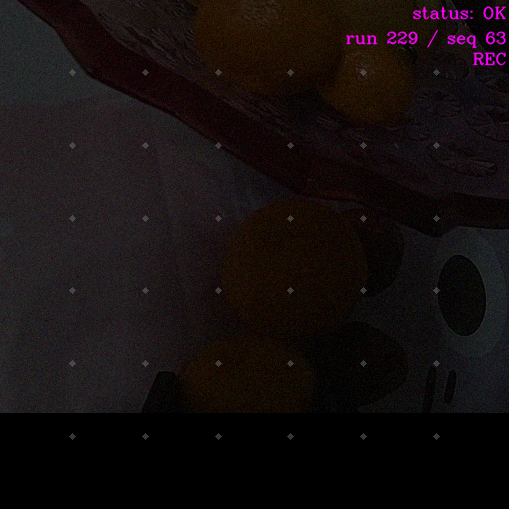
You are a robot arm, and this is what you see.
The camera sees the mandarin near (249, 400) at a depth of 99 millimeters.
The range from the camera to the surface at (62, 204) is 131 millimeters.
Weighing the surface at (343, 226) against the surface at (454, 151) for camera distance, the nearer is the surface at (343, 226).
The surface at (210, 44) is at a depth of 121 millimeters.
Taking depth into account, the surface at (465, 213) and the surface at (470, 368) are 117 millimeters apart.
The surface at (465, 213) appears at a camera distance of 107 millimeters.
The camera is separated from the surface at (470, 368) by 179 millimeters.
